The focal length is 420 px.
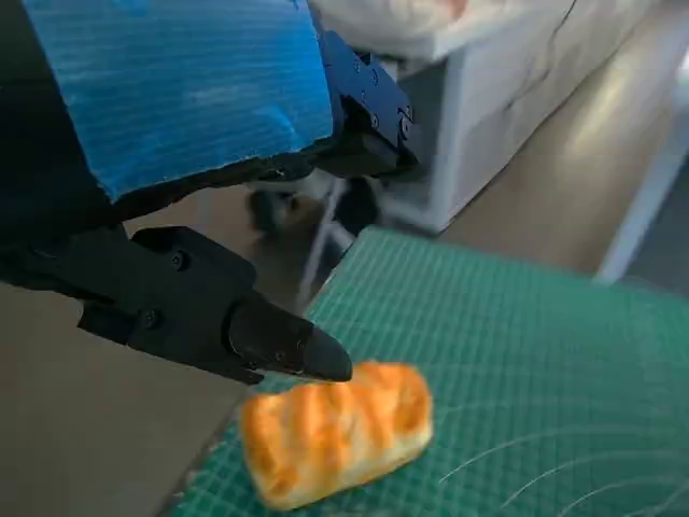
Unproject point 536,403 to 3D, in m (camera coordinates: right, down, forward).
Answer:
(0.132, 0.097, 0.285)

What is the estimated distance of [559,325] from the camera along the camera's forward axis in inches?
13.35

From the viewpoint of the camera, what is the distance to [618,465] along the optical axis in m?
0.253

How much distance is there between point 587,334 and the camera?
0.332 metres

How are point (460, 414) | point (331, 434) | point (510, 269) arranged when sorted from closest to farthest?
point (331, 434) → point (460, 414) → point (510, 269)

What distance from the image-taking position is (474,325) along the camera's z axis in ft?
1.114

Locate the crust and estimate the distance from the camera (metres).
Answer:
(335, 431), 0.202 metres

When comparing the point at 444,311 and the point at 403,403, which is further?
the point at 444,311

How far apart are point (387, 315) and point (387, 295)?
0.023m

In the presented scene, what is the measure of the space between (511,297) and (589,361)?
0.077 meters

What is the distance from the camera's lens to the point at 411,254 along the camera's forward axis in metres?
0.407

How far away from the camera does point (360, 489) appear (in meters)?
0.240

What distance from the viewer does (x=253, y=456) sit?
0.659 feet

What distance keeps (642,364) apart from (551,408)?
0.089 metres

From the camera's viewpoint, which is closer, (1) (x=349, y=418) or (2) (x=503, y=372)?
(1) (x=349, y=418)

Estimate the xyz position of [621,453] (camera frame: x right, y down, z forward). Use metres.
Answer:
(0.172, 0.119, 0.258)

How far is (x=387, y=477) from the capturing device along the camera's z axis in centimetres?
24.6

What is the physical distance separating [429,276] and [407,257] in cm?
3.1
